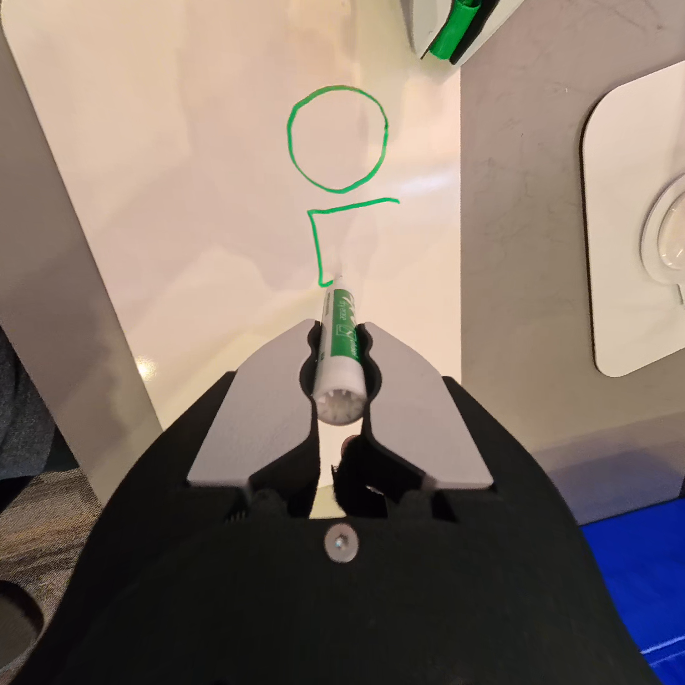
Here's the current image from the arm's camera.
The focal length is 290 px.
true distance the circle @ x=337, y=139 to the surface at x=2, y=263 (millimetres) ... 199
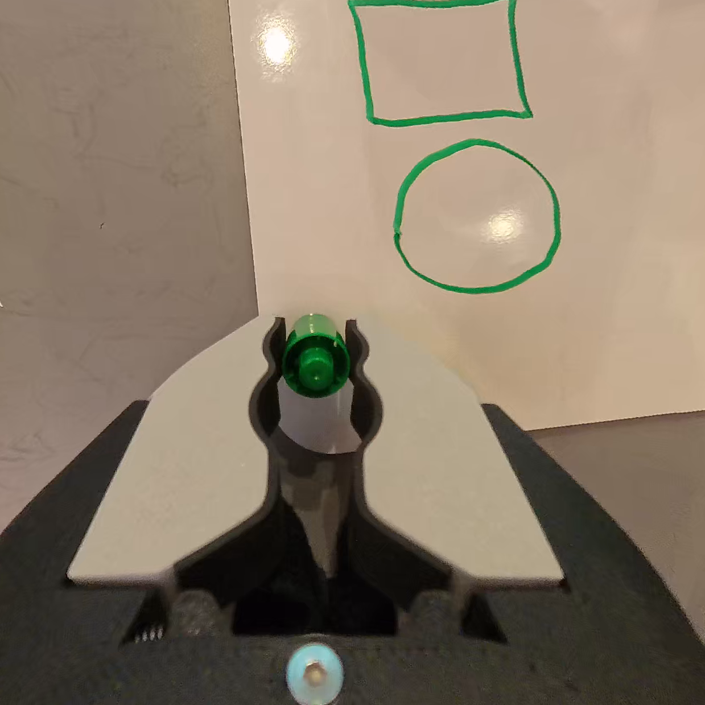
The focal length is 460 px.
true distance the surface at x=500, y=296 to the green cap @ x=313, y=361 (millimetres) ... 80
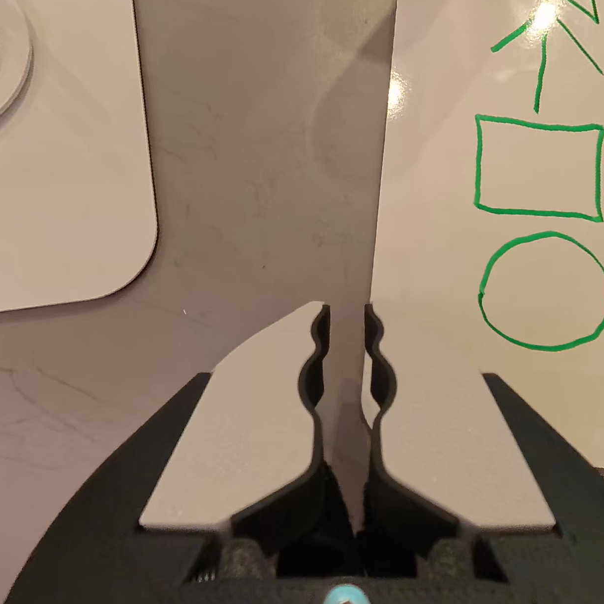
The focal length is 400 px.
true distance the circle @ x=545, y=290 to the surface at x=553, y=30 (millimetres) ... 129
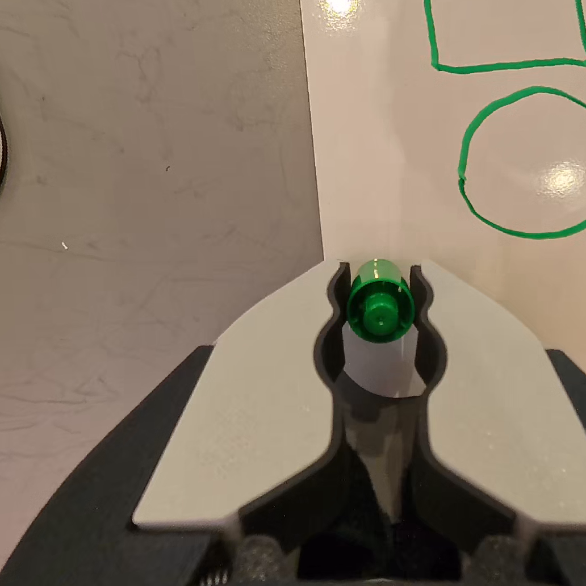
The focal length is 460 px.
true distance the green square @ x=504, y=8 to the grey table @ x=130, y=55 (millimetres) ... 128
